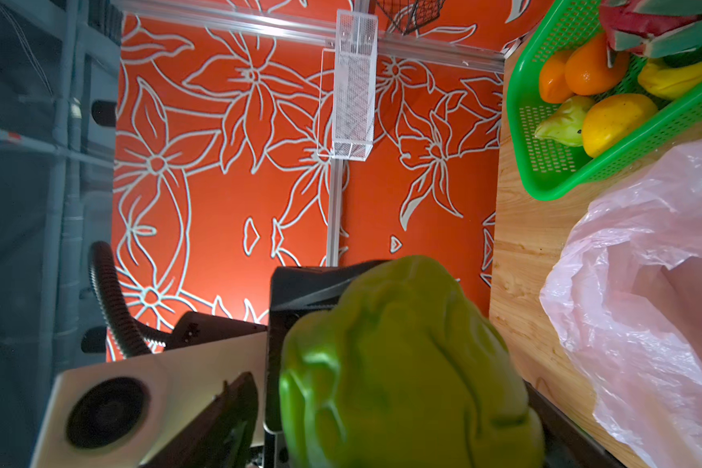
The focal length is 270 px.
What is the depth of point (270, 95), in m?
0.673
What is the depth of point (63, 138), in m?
1.712
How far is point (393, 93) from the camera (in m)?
0.719
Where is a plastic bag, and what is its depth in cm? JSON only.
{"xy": [691, 398], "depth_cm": 24.2}
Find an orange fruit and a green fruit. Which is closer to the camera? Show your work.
Orange fruit: pixel (592, 78), depth ≈ 38.1 cm
Green fruit: pixel (403, 391), depth ≈ 6.2 cm
Depths: 6.2 < 38.1
Closer to the camera: green fruit
